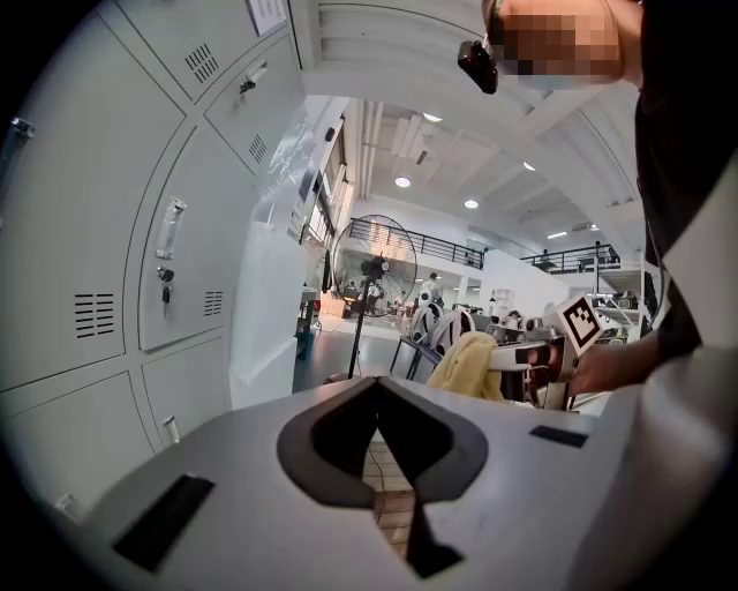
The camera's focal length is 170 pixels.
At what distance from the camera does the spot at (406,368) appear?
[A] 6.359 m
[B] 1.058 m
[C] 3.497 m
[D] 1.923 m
[D]
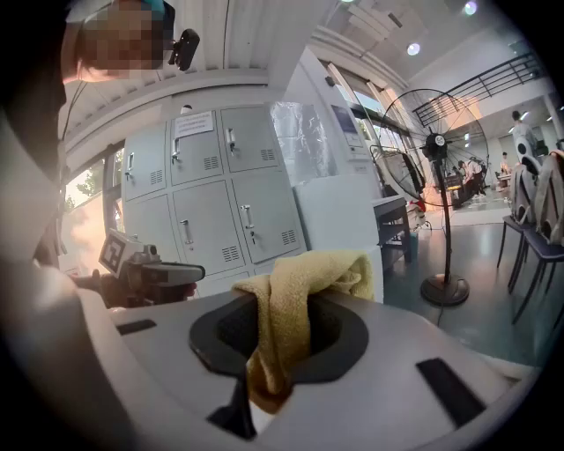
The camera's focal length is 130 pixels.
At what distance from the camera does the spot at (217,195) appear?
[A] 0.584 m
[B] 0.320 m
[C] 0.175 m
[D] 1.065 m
[A]
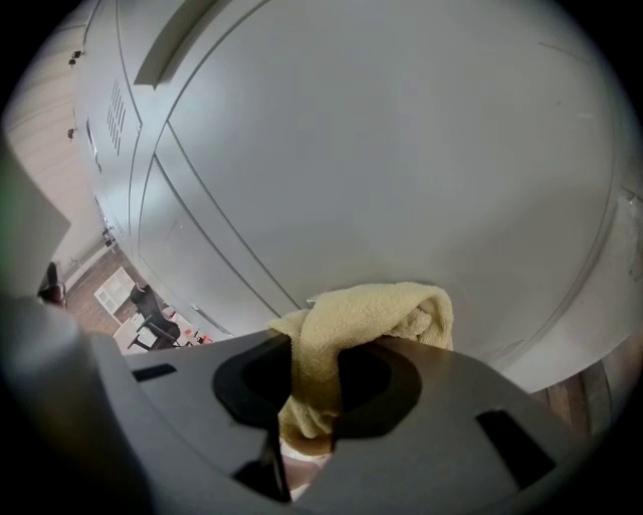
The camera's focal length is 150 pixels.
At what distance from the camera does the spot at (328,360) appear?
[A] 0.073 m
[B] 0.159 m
[A]
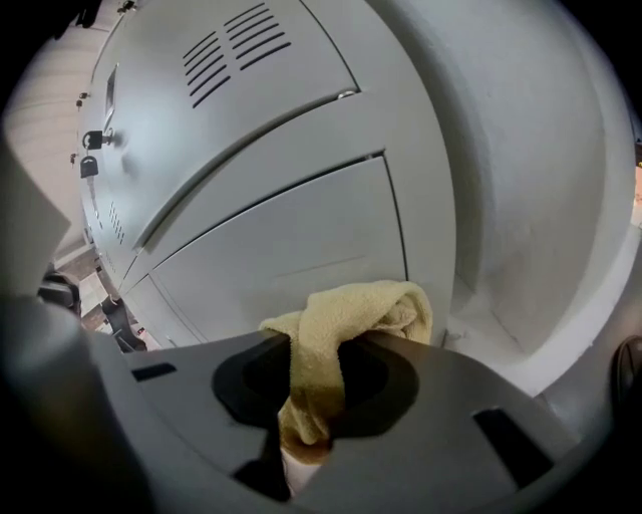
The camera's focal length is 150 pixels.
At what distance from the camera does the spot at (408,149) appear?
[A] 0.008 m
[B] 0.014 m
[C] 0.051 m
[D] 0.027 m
[C]
